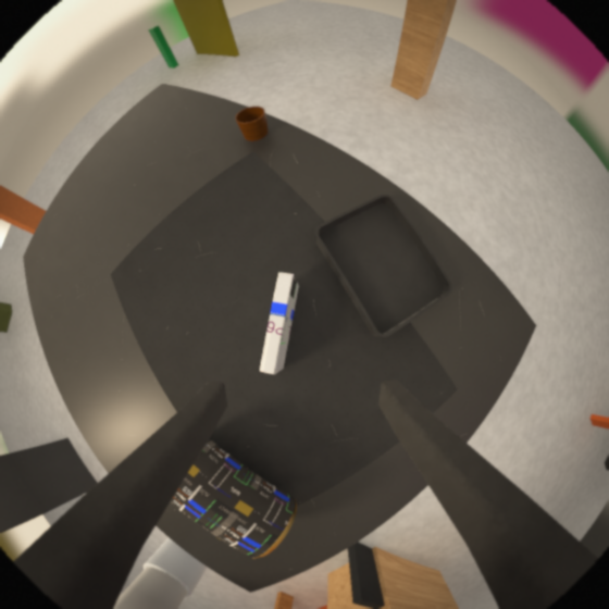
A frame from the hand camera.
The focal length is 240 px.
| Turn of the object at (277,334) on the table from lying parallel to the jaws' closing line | 79 degrees |
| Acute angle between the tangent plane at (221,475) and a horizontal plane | 65 degrees |
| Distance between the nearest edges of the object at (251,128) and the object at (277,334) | 19.3 centimeters |
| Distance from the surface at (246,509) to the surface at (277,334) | 14.1 centimeters |
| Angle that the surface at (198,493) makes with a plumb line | 63 degrees |
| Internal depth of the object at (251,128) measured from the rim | 2.5 centimeters |
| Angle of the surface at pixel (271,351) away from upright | 89 degrees |
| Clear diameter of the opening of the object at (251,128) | 3.4 centimeters |
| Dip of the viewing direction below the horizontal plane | 80 degrees |
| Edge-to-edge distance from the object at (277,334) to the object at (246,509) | 8.4 centimeters |
